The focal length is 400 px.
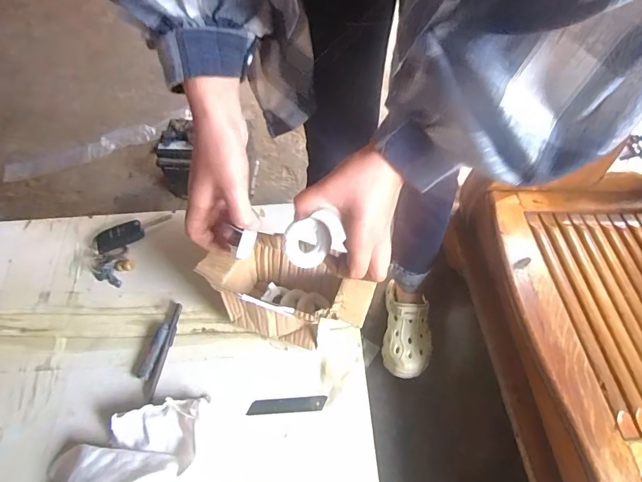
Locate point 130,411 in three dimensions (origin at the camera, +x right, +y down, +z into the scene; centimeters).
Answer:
(-22.0, 19.7, 48.5)

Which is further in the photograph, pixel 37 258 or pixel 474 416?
pixel 474 416

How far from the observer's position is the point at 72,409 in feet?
1.671

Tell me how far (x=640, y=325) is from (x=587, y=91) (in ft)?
2.199

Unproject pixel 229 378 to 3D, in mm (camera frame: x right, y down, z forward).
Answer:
(-117, 176, 531)

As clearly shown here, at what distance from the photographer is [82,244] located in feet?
2.054

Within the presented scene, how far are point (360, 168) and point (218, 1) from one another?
17.9cm

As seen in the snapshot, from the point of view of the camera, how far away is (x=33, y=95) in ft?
4.467

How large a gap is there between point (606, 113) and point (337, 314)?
0.321 metres

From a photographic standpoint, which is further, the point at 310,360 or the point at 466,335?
the point at 466,335

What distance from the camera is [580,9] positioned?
0.244 metres

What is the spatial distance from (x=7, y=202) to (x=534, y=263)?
1.298 meters

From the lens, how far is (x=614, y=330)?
719 mm

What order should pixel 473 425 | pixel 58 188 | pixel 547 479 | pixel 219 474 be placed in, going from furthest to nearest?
1. pixel 58 188
2. pixel 473 425
3. pixel 547 479
4. pixel 219 474

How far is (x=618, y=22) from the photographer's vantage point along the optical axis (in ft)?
0.826

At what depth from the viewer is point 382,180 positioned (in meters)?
0.349

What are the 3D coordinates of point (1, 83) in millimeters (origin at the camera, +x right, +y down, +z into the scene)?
(-1053, -523, 1367)

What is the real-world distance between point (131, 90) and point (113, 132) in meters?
0.225

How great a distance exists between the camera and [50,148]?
1.232 meters

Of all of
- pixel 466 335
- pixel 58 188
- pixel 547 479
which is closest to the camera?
pixel 547 479

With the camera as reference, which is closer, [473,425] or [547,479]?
[547,479]

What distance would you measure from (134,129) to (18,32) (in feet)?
2.370

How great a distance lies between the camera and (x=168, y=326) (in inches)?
21.73
